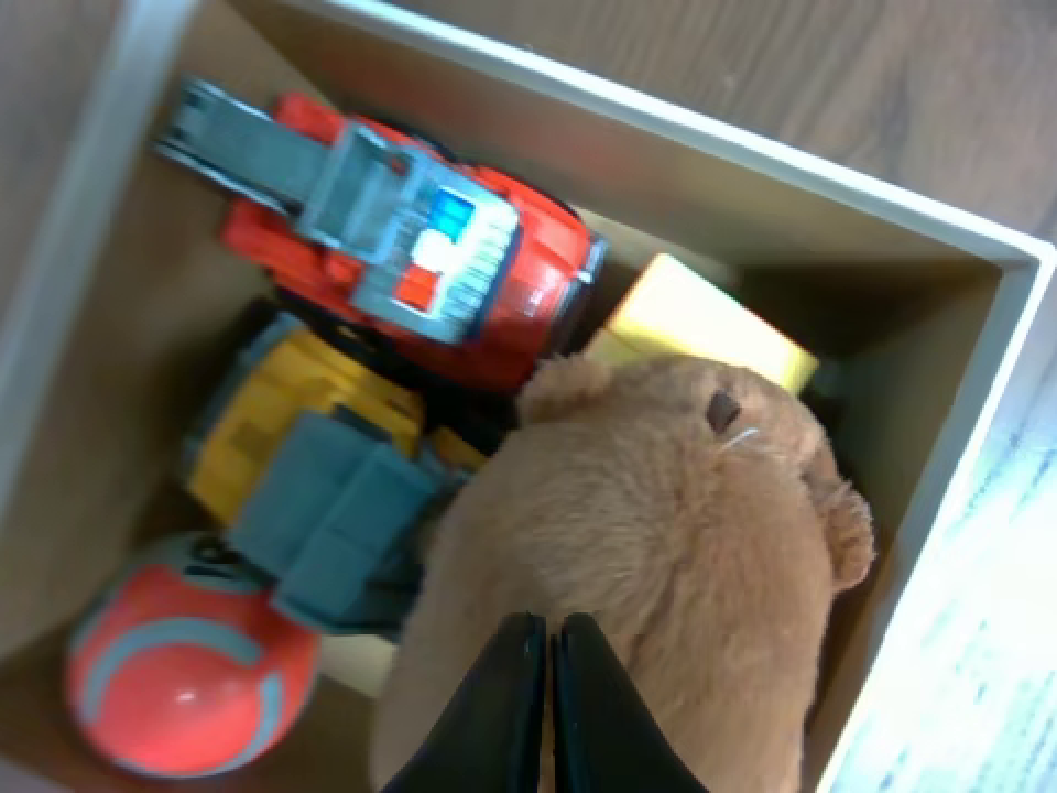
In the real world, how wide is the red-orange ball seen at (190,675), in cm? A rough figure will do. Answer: 5
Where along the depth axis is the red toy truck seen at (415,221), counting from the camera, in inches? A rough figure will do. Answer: 6
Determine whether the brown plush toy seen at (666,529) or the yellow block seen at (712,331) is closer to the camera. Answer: brown plush toy
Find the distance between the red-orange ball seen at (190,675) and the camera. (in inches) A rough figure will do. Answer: 7
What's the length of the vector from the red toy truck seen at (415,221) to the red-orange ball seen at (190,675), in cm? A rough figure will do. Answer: 12
